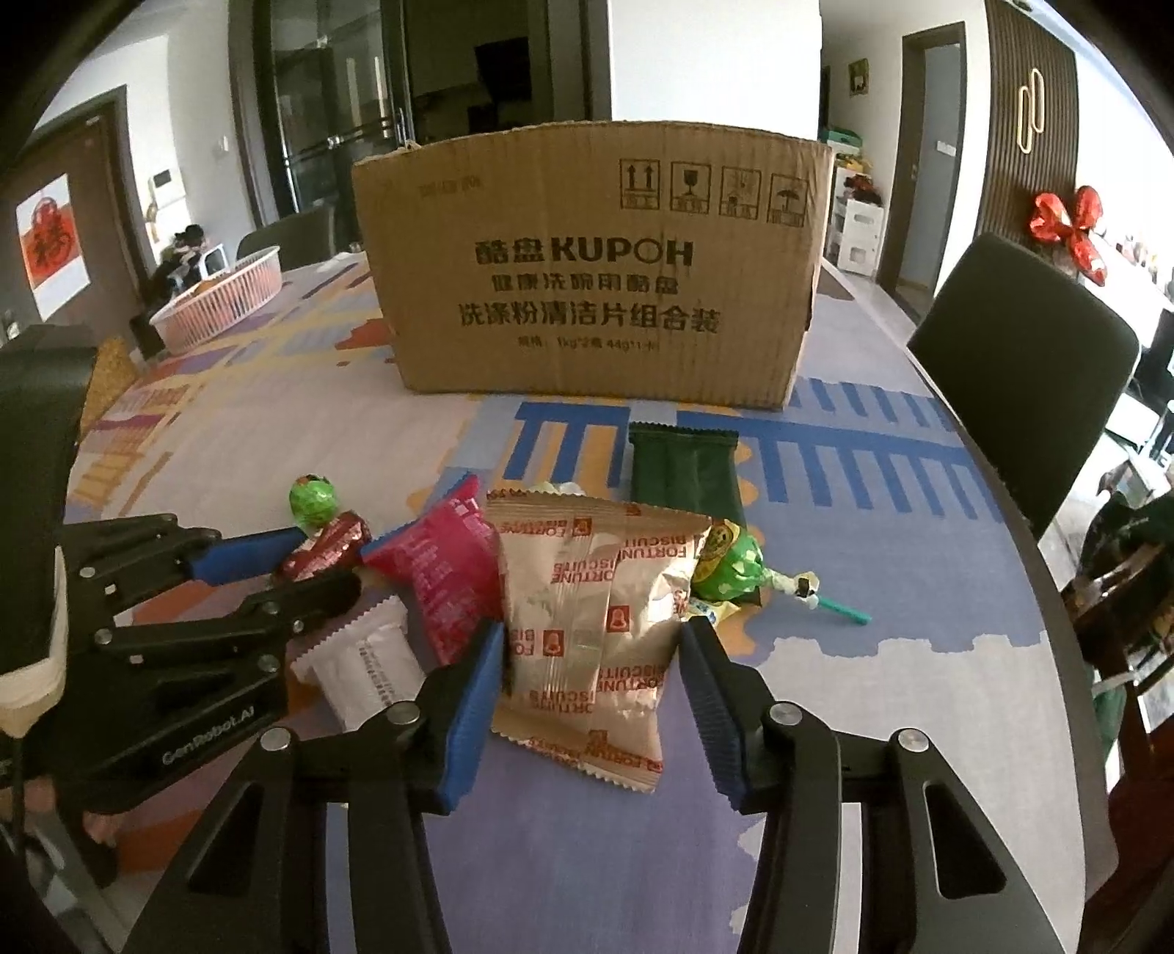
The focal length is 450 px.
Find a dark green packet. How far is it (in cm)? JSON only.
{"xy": [682, 468], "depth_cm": 19.0}
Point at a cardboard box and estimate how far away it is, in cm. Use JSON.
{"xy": [613, 260], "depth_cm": 18.4}
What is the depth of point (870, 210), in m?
2.279
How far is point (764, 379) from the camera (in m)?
0.220
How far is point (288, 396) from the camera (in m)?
0.286
